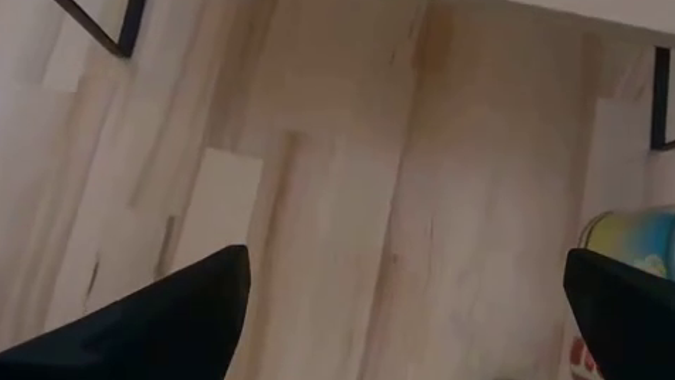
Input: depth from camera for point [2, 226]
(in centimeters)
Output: About 31.9cm.
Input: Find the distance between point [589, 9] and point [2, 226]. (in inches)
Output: 14.6in or so.
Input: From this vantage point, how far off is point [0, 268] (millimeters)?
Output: Roughly 315mm from the viewpoint.
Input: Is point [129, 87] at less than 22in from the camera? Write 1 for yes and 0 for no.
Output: 1
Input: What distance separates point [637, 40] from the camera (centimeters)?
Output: 20.1cm, roughly.
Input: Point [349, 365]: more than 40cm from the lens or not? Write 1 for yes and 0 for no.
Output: 0
